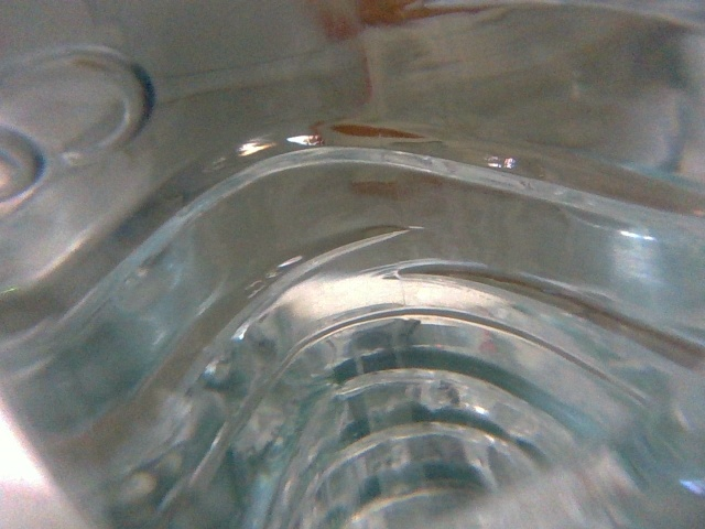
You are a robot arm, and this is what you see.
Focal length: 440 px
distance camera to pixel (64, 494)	0.141 meters
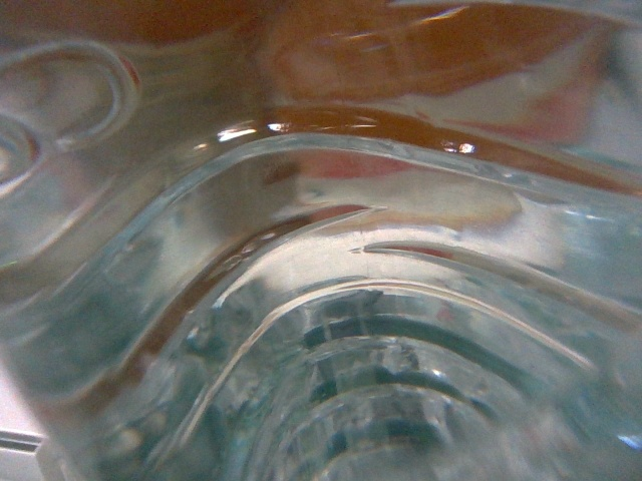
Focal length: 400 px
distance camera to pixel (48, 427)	0.173 meters
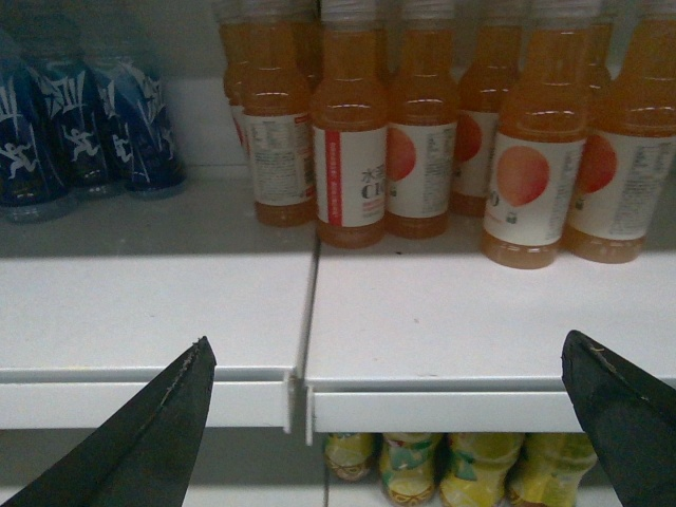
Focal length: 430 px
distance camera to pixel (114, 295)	0.324 meters
